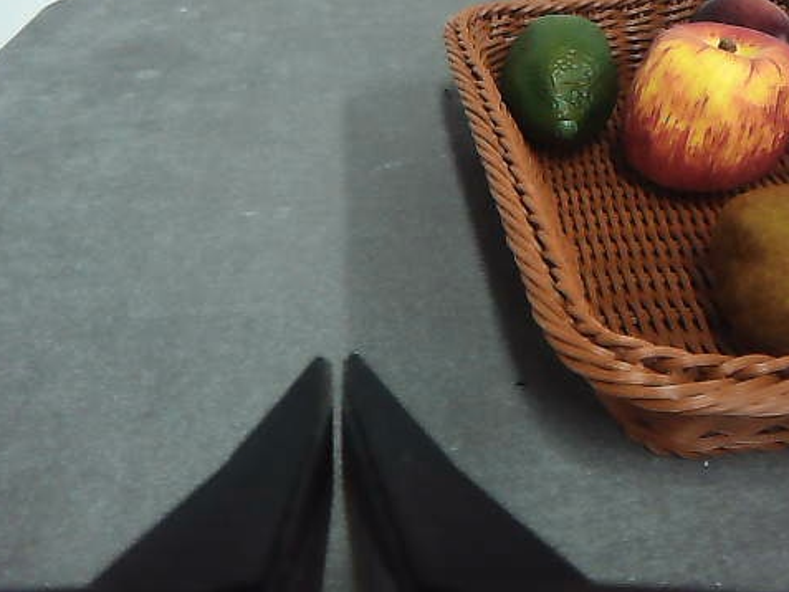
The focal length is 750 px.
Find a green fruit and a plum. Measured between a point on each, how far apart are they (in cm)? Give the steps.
Green fruit: pixel (558, 78), depth: about 35.2 cm
Plum: pixel (748, 9), depth: about 36.6 cm
Offset in the image plane: about 10.2 cm
Depth offset = 36.6 - 35.2 = 1.4 cm
Total distance = sqrt(offset in the image plane^2 + depth offset^2) = sqrt(10.2^2 + 1.4^2) = 10.3 cm
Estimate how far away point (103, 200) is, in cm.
38.9
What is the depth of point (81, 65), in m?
0.553
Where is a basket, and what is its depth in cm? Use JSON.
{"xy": [576, 296], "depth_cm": 21.7}
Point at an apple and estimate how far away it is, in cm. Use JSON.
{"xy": [710, 106], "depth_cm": 30.3}
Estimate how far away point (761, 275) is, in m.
0.243
